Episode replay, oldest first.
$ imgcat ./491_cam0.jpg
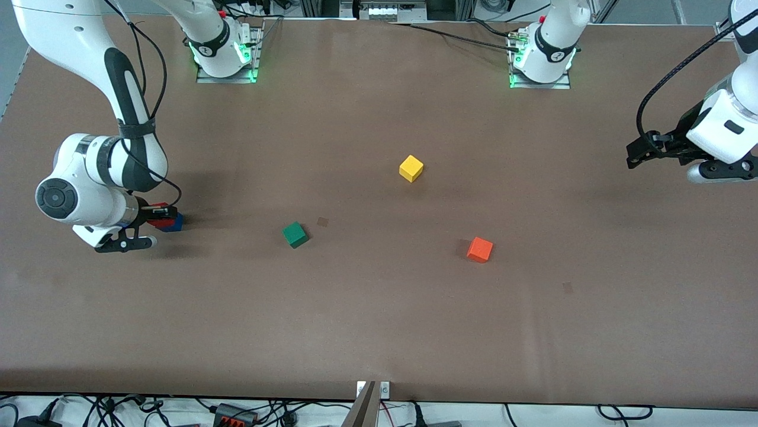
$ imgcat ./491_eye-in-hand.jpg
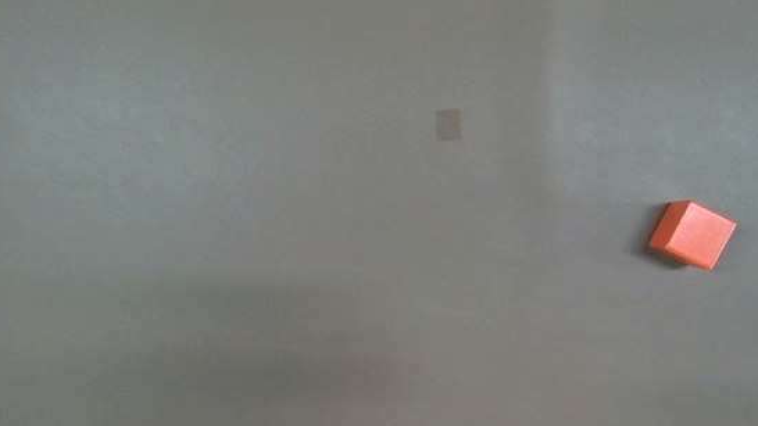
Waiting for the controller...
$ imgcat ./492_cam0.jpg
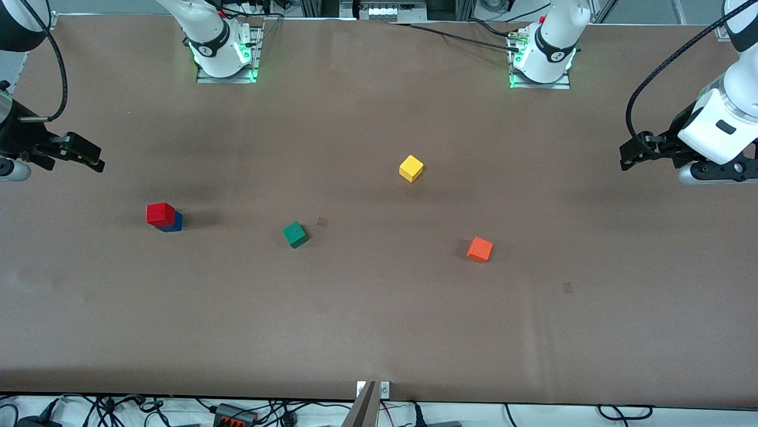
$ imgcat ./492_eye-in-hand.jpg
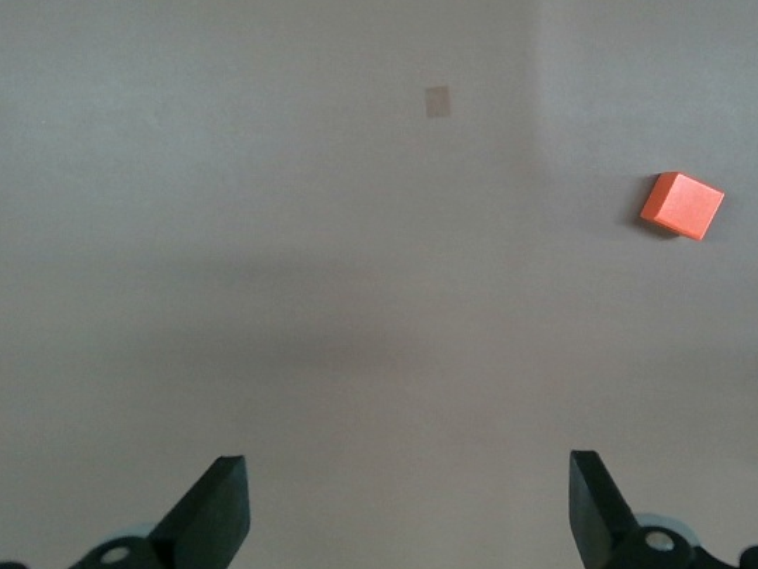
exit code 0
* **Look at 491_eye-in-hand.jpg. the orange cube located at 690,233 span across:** 6.5 cm
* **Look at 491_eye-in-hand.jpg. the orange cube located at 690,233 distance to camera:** 49.1 cm
